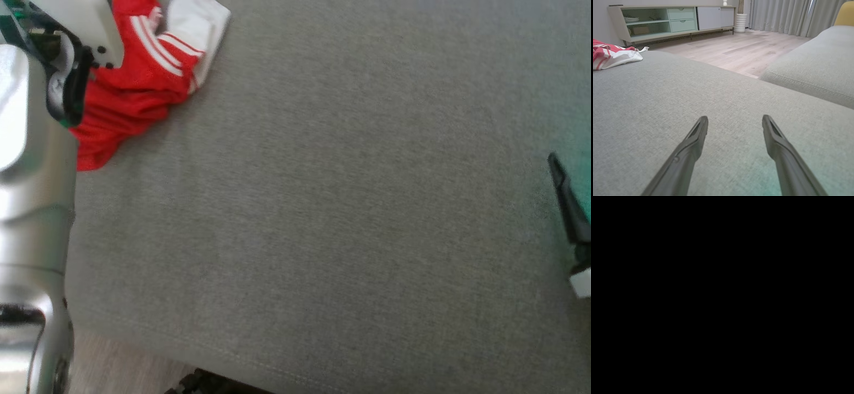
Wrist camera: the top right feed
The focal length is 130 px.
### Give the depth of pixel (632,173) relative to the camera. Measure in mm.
112 millimeters

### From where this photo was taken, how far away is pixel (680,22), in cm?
204.4 centimeters

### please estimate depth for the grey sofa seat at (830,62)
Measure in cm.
41.1 centimeters

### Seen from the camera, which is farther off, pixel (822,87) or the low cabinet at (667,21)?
The low cabinet at (667,21)

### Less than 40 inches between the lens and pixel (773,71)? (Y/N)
Y

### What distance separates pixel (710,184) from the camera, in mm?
101 millimeters

